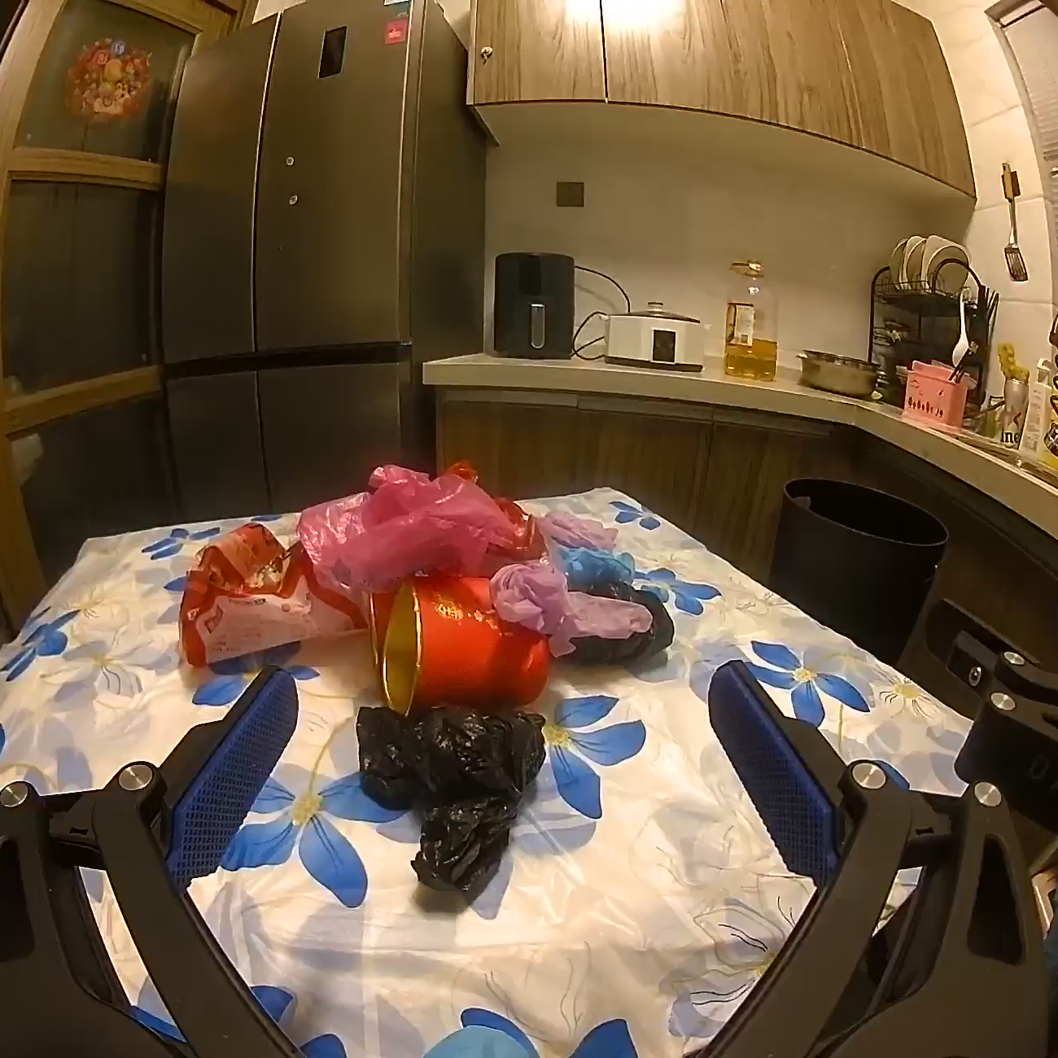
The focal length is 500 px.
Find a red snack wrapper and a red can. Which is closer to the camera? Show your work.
Red snack wrapper: at (251, 605), depth ≈ 29.2 cm
Red can: at (470, 650), depth ≈ 26.2 cm
Depths: 26.2 < 29.2
Closer: red can
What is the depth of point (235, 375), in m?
1.024
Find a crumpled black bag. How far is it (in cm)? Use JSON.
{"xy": [455, 780], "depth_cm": 19.4}
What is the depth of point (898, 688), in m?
0.302
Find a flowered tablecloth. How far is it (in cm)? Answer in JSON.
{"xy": [624, 921], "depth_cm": 16.8}
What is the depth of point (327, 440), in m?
1.035
